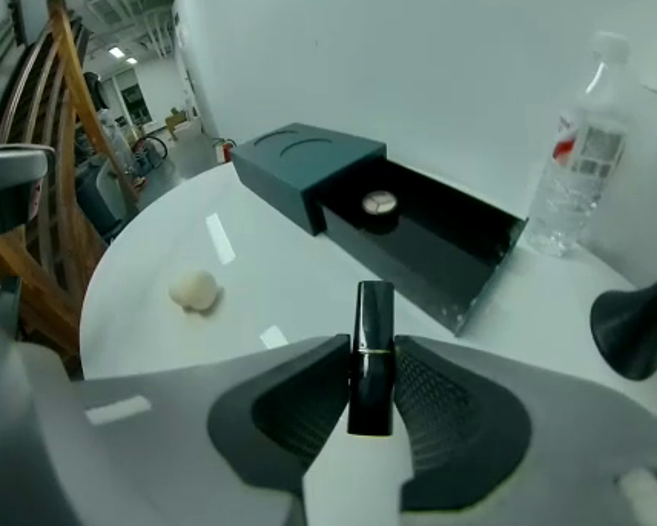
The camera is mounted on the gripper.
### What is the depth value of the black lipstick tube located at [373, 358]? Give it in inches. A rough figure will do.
It's roughly 4 in from the lens.

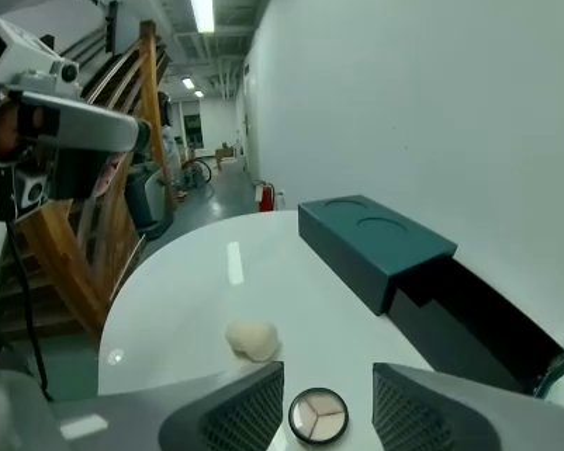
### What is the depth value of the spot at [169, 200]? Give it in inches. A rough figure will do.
It's roughly 106 in from the lens.

